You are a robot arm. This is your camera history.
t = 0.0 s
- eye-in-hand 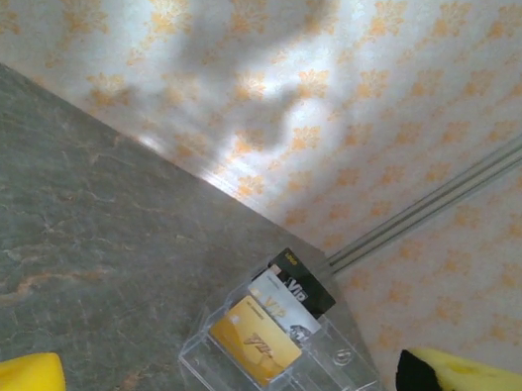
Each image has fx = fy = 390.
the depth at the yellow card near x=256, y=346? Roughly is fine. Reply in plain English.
From where the picture was taken, the yellow card near x=256, y=346 is about 39 centimeters away.

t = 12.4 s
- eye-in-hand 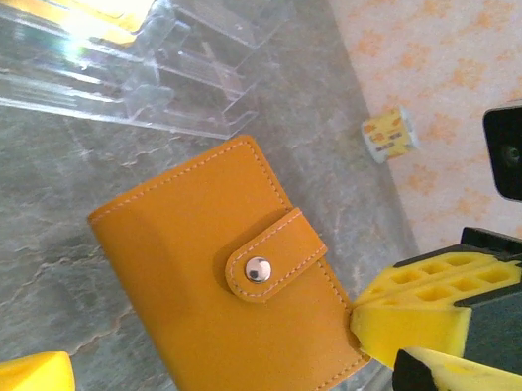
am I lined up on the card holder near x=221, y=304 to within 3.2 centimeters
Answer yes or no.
Yes

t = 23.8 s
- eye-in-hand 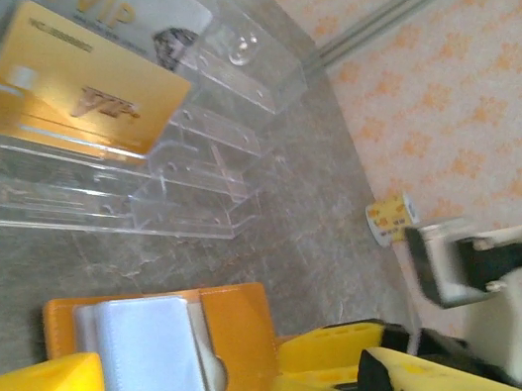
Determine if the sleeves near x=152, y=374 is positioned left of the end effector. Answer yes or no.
Yes

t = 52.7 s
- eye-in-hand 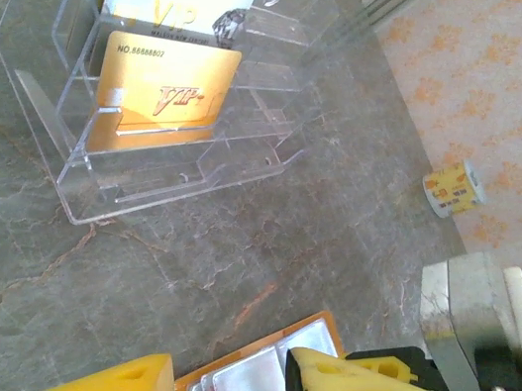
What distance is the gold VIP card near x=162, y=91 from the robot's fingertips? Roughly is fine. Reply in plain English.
The gold VIP card near x=162, y=91 lies roughly 14 centimeters from the fingertips.

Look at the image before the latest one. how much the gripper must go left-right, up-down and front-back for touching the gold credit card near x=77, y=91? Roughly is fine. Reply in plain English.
To touch the gold credit card near x=77, y=91, the robot must shift its gripper 7 centimeters left, 5 centimeters up and 10 centimeters forward.

